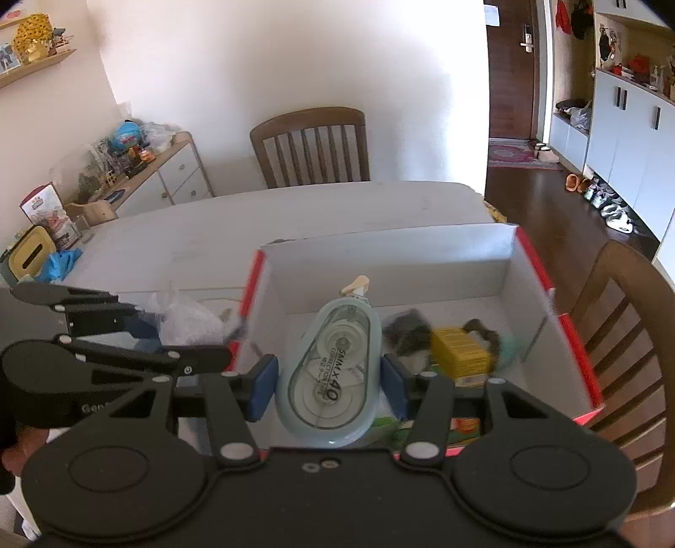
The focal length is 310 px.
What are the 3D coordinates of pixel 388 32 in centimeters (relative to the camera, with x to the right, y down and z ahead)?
(21.2, -92.9, 84.8)

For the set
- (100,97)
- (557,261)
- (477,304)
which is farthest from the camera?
(557,261)

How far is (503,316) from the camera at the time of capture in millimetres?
331

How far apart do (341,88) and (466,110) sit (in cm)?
50.5

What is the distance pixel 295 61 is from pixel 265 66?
0.119m

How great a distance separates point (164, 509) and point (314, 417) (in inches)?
3.59

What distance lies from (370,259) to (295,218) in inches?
10.57

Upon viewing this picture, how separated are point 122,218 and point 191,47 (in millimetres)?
782

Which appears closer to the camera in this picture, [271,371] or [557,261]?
[271,371]

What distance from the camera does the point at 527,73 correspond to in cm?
189.1

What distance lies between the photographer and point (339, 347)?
0.146 m

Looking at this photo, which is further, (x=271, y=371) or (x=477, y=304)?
(x=477, y=304)

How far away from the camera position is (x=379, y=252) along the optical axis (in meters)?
0.324

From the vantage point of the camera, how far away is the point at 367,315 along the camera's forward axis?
0.503 ft

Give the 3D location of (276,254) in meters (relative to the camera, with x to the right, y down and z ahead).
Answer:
(-0.057, -0.035, 0.330)

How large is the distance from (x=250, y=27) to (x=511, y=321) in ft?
4.158

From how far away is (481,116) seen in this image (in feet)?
3.393

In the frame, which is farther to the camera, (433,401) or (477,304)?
(477,304)

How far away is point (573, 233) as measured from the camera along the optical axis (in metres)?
1.481

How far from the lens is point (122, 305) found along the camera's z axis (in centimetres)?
18.4

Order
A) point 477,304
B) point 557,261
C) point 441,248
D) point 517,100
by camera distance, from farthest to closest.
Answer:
point 517,100
point 557,261
point 477,304
point 441,248

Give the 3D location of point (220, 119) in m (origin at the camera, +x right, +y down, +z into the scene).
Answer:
(-0.471, -0.725, 1.150)

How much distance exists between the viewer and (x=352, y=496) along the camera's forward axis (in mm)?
46
